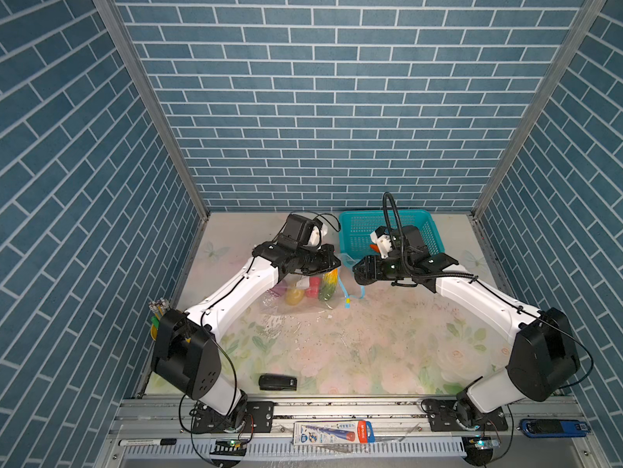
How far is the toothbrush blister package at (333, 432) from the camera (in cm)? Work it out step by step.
Real span: about 21.0 cm
Endpoints: (292, 432), (374, 432)
Span in the image = 374 - 292 = 82 px
Focal length: about 290 px
Distance from the camera = focal length * real span / span in the image = 290 * 21.0 / 82 = 74.3 cm
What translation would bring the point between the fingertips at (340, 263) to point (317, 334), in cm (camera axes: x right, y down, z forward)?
-6.7, 22.9, 7.9
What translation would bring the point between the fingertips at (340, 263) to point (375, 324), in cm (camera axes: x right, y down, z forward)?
11.8, 20.6, 10.8
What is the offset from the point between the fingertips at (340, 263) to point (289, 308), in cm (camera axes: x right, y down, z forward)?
-16.4, 16.0, 12.8
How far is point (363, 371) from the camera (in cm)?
83.3
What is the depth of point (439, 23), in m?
0.744
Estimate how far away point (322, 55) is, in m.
0.798
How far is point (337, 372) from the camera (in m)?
0.828
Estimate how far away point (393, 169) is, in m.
1.096
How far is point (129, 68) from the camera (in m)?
0.800
